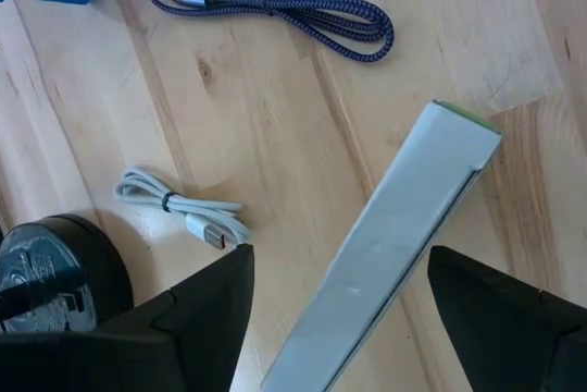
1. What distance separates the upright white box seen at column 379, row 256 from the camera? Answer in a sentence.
The z-distance from the camera to the upright white box seen at column 379, row 256 is 74mm.
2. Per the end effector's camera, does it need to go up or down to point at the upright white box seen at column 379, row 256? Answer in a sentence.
Going by the hand-eye camera, the hand must shift toward the upright white box seen at column 379, row 256 up.
